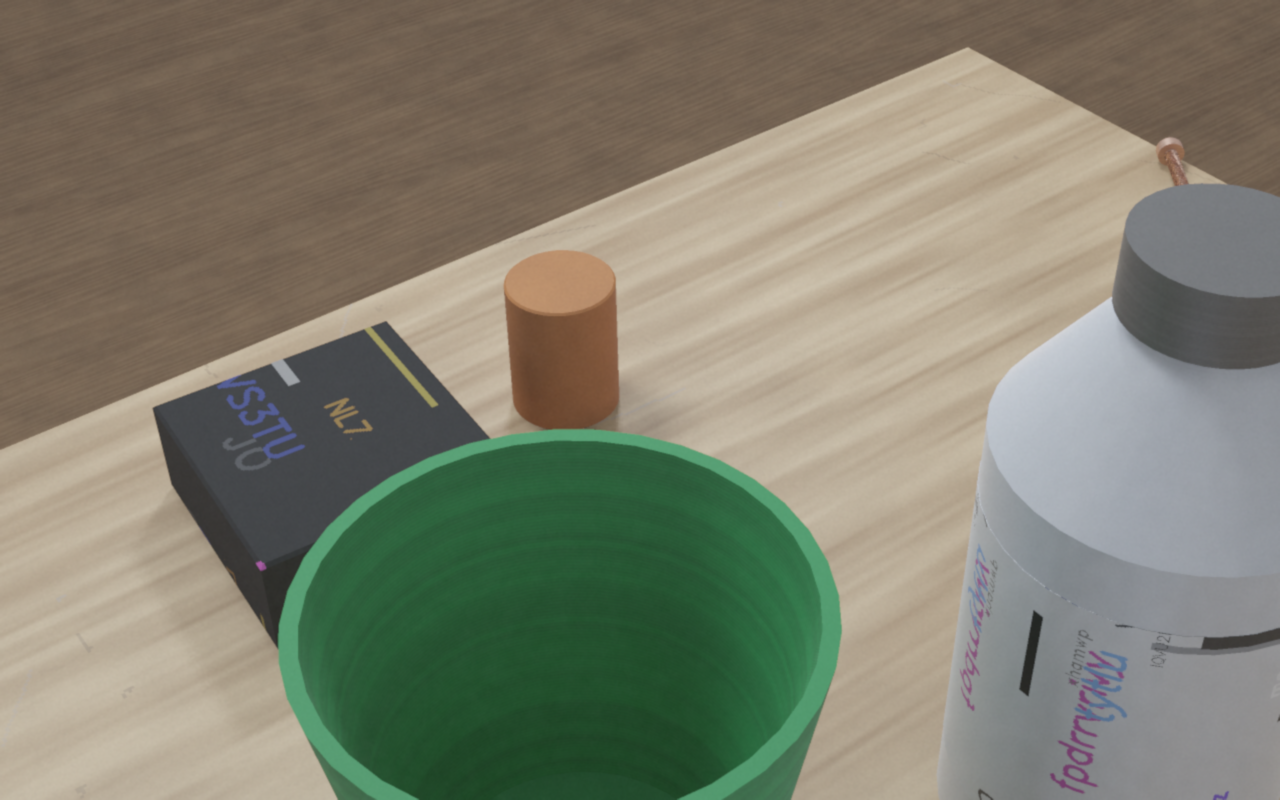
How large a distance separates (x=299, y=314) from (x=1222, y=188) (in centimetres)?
181.6

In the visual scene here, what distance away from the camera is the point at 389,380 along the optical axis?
15.95 inches

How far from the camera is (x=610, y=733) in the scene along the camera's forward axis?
33.8cm

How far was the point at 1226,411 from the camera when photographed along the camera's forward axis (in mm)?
259

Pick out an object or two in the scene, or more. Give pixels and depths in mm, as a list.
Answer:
- bolt [1172, 159]: 510 mm
- cylinder [562, 339]: 411 mm

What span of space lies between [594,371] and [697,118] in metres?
1.963

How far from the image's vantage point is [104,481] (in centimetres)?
41.7

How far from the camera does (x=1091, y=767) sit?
29.4cm

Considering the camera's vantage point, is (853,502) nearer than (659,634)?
No

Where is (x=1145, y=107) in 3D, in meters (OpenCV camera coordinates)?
(0.676, -0.391, 2.349)

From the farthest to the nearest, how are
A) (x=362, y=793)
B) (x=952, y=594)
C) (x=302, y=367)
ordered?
(x=302, y=367)
(x=952, y=594)
(x=362, y=793)

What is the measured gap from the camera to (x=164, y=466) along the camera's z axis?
42.1 cm

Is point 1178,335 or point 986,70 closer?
point 1178,335

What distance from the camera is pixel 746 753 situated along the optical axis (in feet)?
1.026

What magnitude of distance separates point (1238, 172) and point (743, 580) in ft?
6.824

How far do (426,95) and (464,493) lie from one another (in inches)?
85.01

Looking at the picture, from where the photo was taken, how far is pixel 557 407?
1.390 ft

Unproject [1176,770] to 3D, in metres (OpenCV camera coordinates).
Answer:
(0.088, 0.061, 0.290)
